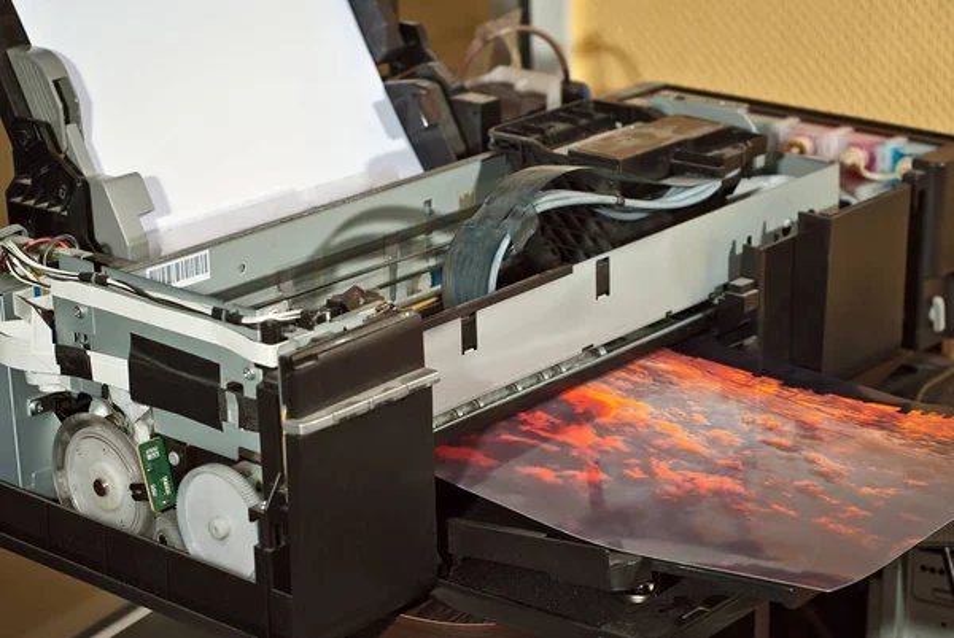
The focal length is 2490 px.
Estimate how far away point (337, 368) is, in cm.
115.9
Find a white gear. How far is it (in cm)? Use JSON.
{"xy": [99, 473], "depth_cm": 128.1}
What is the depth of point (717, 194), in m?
1.49
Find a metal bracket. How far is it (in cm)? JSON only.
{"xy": [363, 401], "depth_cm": 116.5}
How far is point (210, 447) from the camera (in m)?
1.22
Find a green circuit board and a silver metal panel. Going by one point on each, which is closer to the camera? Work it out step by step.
Green circuit board: at (158, 474), depth ~ 124.4 cm
Silver metal panel: at (632, 290), depth ~ 137.5 cm
Comparison: 124.4 < 137.5
Closer: green circuit board
